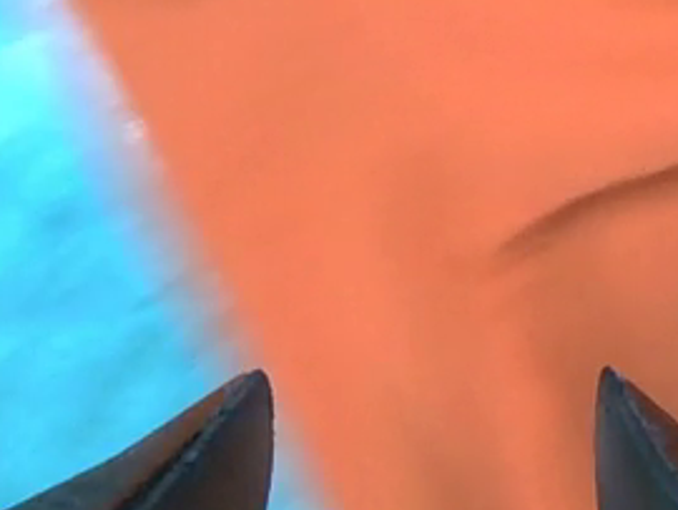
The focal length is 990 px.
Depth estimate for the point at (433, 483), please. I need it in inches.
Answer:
The depth is 9.7 inches.
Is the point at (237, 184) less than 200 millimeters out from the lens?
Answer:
No
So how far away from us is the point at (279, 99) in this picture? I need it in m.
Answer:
It's about 0.237 meters away.
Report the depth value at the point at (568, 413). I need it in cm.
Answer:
23.6 centimeters from the camera.
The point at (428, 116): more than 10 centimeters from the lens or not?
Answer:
Yes
